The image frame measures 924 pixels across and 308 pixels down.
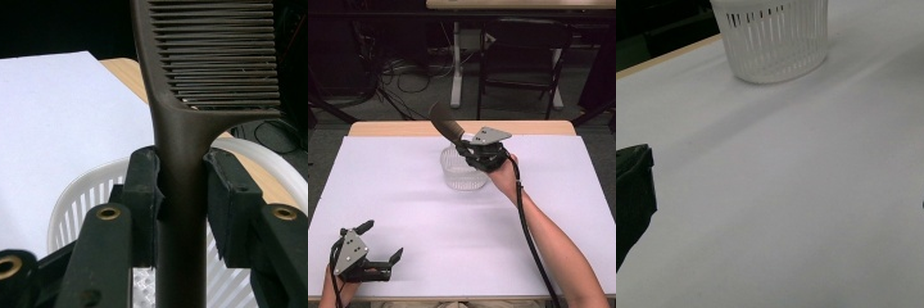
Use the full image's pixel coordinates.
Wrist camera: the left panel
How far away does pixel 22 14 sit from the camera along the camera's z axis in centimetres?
64.2

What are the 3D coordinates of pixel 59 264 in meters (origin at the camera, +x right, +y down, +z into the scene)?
(-0.023, 0.027, 0.068)

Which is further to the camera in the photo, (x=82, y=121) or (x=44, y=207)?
(x=82, y=121)

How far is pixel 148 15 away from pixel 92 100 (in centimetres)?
30.3

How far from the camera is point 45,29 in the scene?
27.66 inches

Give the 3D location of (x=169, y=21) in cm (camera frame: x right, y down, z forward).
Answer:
(0.6, -4.7, 9.7)

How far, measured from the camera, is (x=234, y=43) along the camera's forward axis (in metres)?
0.097

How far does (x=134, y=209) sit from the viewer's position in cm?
7.6

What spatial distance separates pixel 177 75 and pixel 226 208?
0.163ft

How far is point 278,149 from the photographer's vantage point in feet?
5.298

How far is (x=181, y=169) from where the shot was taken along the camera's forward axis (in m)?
0.095

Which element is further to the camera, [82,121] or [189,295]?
[82,121]

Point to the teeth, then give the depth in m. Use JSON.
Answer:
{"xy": [216, 51], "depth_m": 0.097}

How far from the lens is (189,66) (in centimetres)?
9.8

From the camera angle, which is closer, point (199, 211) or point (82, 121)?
point (199, 211)

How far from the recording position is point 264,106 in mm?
98

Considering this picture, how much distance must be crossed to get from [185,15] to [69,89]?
13.04 inches
